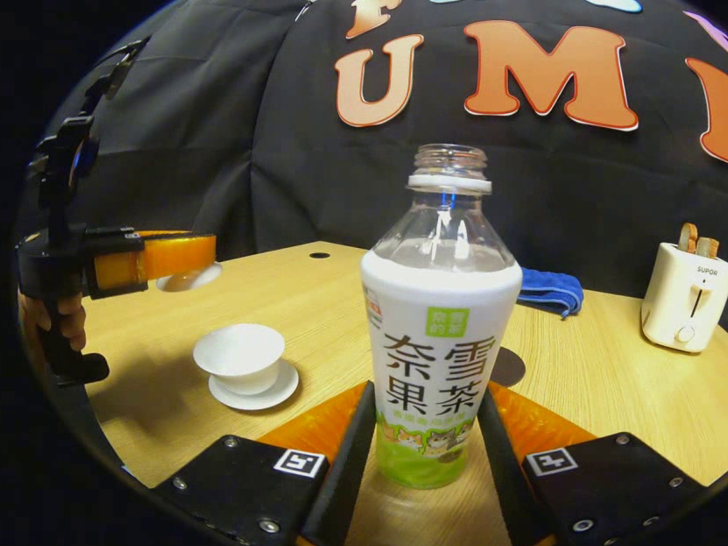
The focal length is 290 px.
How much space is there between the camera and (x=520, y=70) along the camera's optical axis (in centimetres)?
34.3

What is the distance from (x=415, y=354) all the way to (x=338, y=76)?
2.723 ft

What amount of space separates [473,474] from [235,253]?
0.977 meters

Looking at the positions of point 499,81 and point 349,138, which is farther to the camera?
point 349,138

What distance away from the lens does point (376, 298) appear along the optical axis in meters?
0.089

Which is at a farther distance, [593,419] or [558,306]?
[558,306]

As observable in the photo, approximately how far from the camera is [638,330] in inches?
10.75

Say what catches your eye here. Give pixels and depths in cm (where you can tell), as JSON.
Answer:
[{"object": "water bottle", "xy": [440, 337]}, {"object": "coaster", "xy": [507, 366], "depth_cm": 26.7}, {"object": "table", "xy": [615, 380], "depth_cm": 19.6}, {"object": "lid", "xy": [189, 278]}, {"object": "towel", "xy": [550, 289], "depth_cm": 38.5}, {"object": "open teacup", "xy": [239, 354]}]

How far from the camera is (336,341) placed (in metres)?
0.335

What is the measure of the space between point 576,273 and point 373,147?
1.841 feet

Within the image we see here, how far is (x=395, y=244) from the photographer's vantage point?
88mm

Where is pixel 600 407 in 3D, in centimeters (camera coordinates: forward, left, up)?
(16.9, -21.8, -15.7)

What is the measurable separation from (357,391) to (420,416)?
0.144 ft

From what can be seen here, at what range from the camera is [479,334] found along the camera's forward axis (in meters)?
0.081

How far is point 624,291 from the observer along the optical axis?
1.270 feet

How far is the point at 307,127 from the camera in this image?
0.706 m

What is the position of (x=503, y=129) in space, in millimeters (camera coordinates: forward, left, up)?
(422, -251, 316)

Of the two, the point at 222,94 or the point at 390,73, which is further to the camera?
the point at 222,94
